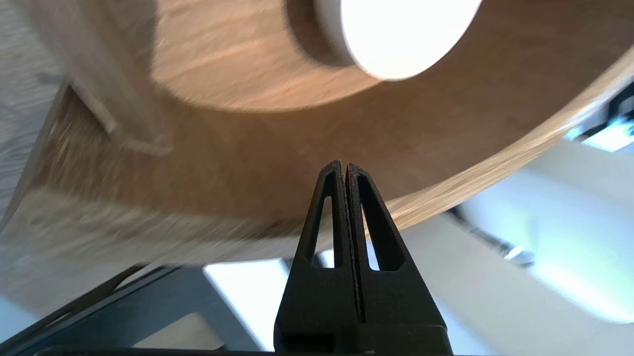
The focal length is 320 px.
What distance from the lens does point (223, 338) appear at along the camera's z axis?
275 mm

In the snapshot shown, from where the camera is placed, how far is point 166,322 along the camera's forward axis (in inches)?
10.20

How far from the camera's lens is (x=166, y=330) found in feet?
0.854

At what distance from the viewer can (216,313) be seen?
0.888 ft

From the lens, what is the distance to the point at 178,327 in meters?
0.262

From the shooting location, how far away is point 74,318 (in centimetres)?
23.8

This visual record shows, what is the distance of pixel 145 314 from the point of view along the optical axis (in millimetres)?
251

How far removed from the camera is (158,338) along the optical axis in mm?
259

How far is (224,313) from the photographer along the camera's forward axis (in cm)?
27.3

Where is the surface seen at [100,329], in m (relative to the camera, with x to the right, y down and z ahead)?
(-0.163, 0.112, 0.244)
